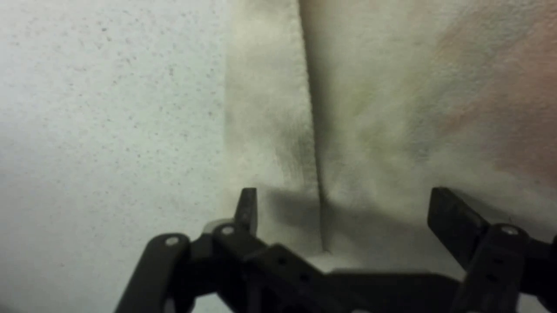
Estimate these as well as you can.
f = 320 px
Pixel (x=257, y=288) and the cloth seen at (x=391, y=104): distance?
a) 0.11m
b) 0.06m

a

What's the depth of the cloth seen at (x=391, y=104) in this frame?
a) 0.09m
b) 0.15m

b

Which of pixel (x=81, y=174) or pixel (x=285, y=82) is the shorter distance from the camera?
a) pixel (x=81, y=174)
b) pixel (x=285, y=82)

b

